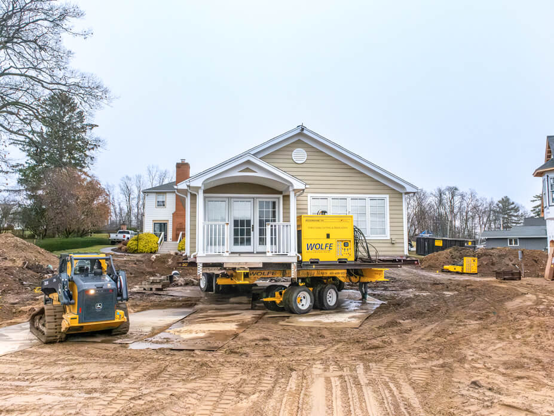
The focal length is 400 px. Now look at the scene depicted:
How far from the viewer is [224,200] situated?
1330cm

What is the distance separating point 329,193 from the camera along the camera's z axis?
14.3m

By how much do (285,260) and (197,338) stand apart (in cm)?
357

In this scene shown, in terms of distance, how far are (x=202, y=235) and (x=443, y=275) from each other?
1990 centimetres

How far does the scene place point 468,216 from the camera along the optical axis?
7850 cm

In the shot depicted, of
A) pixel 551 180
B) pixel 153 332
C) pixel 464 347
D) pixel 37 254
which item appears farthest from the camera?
pixel 551 180

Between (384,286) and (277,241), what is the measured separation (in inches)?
376

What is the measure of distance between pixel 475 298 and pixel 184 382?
12.9m

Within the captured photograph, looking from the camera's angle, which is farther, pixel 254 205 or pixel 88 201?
pixel 88 201

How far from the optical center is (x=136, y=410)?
4.56 meters

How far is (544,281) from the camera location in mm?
20469

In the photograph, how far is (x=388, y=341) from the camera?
8.07m

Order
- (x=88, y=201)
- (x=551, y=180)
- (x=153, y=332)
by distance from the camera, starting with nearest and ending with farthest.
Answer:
(x=153, y=332), (x=551, y=180), (x=88, y=201)

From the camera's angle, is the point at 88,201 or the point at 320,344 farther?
the point at 88,201

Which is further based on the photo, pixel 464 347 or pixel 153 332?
pixel 153 332

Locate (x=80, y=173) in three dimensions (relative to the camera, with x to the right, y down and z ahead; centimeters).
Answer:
(-1913, -341, 3862)

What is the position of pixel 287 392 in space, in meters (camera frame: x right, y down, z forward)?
(0.14, 2.40, 5.13)

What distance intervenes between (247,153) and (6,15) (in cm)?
1615

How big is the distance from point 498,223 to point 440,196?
16293 mm

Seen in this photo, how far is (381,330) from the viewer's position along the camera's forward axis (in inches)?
364

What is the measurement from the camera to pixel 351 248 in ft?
39.0

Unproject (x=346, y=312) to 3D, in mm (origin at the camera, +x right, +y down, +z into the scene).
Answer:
(2069, 3086, 11711)

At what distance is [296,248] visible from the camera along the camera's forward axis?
11.4 metres
